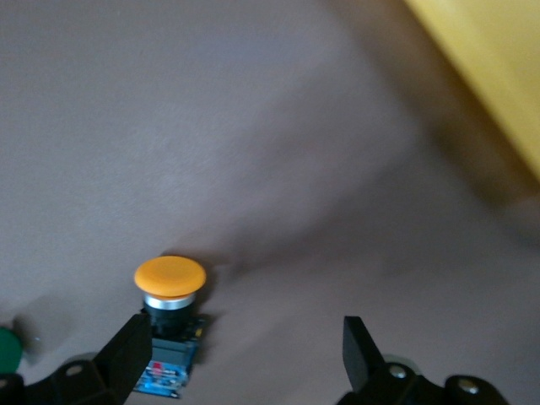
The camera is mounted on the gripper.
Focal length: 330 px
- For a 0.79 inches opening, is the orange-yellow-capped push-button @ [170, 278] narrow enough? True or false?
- false
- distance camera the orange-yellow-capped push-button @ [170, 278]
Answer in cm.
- approx. 19.0 centimetres
